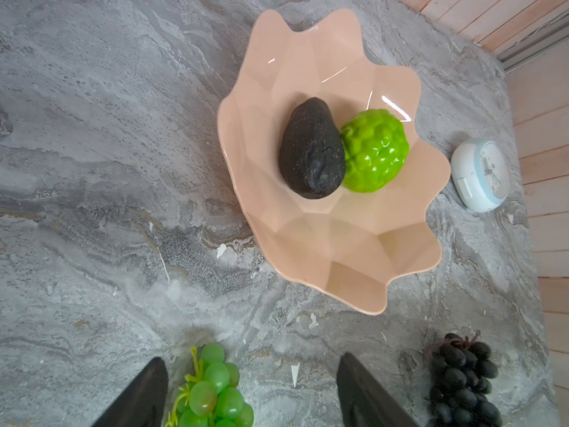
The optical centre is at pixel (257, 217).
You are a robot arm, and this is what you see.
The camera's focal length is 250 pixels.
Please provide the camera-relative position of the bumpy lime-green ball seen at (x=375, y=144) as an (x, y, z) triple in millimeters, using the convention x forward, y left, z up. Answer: (211, -105, 65)
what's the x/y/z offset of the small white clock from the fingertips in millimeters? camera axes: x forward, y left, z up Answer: (256, -320, 132)
